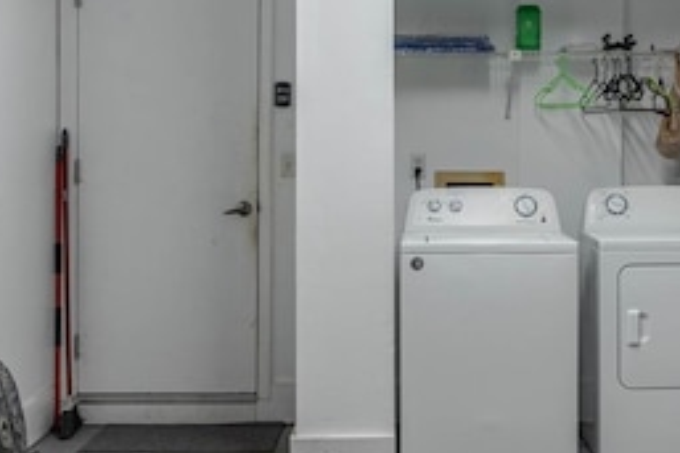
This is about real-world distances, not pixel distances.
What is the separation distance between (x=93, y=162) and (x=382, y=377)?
1.73 meters

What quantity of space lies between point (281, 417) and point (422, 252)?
133 centimetres

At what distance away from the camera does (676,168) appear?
4676mm

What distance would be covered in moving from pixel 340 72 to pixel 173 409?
1853 mm

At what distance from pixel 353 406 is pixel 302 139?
1.03 meters

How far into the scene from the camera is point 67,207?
4.74 meters

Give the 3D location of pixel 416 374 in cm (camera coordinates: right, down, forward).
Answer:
(30, 56, 390)

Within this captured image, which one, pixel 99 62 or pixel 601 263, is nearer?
pixel 601 263

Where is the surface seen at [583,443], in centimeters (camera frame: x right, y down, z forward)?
(102, 91, 421)

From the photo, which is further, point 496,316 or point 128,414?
point 128,414

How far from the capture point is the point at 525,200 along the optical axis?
431 centimetres

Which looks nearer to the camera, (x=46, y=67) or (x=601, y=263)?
(x=601, y=263)

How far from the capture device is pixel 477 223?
14.1 feet

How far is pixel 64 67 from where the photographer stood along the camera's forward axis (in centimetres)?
474

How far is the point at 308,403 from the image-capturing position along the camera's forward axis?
13.0ft

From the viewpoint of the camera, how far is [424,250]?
3855 mm

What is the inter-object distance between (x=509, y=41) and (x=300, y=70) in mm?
1332

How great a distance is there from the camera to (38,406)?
4557mm

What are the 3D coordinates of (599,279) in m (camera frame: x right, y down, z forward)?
(1.02, 0.21, 3.90)

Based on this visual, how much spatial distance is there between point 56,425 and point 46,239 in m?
0.80

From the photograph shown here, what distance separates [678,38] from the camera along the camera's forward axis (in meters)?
4.69
